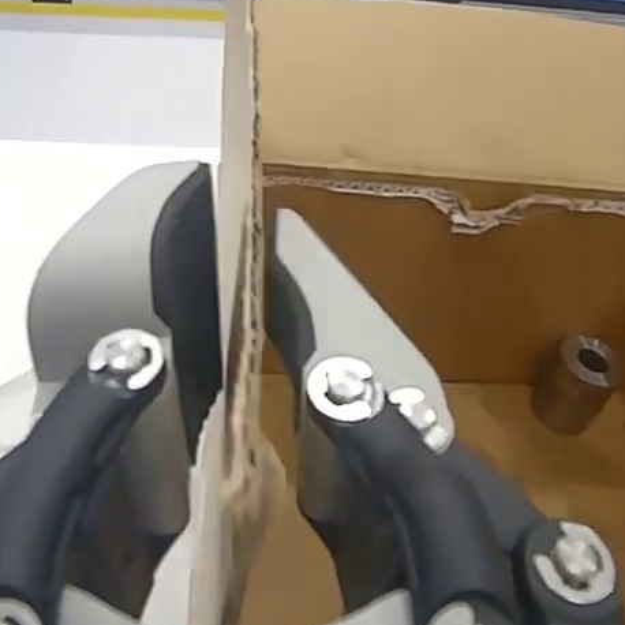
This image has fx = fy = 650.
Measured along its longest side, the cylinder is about 0.057 metres.
